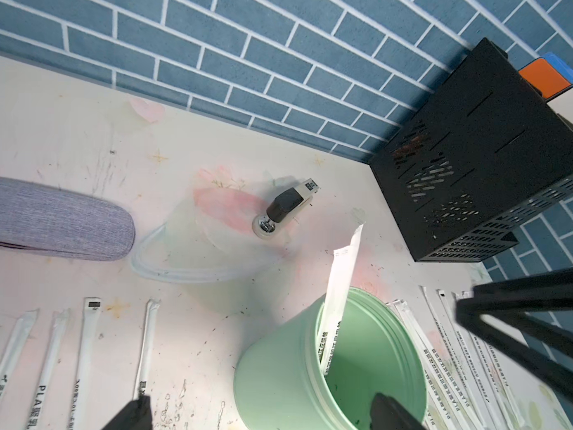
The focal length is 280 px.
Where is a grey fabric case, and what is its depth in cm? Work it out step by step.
Pixel: (30, 219)
Edges: (26, 252), (37, 183)
Size in pixels = sqrt((37 - 26)**2 + (252 - 183)**2) = 70 px
Physical size ~ 6.5 cm
Depth = focal length * physical size / size in pixels = 280 * 6.5 / 70 = 26.0 cm
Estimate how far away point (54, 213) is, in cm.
27.1
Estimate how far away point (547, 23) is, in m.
0.49
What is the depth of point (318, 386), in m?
0.18
